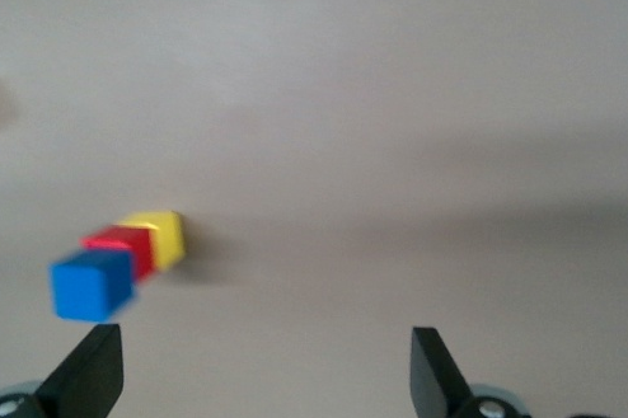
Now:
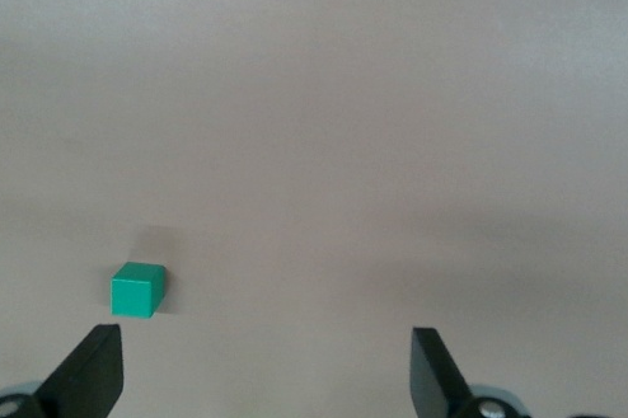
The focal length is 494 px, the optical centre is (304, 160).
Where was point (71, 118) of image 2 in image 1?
[377, 288]
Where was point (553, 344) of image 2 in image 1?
out of view
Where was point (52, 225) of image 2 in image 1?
[372, 408]
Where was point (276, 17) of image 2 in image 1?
[620, 120]
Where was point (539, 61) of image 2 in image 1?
out of view
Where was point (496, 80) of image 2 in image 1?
out of view
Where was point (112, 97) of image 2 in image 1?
[422, 256]
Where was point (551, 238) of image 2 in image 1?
out of view
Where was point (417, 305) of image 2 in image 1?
out of view
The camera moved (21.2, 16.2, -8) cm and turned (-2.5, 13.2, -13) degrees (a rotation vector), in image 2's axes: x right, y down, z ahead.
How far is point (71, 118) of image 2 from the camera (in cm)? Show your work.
Same point in image 1: (377, 288)
Lens distortion: small
With the camera's turn undone = (377, 288) rotated by (2.5, -13.2, 13) degrees = (235, 265)
Shift in x = 235 - 71 = 164 px
Pixels from centre = 235 - 304 = -69 px
Depth = (focal length · move right - pixels from centre · move ahead) / shift = (494 · 21.2 - (-69) · (-8)) / 164 = (10472.8 - 552) / 164 = 9920.8 / 164 = 60.5 cm
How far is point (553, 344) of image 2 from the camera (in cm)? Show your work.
Same point in image 1: out of view, so can't triangulate
Depth by eye ≈ 64.0 cm
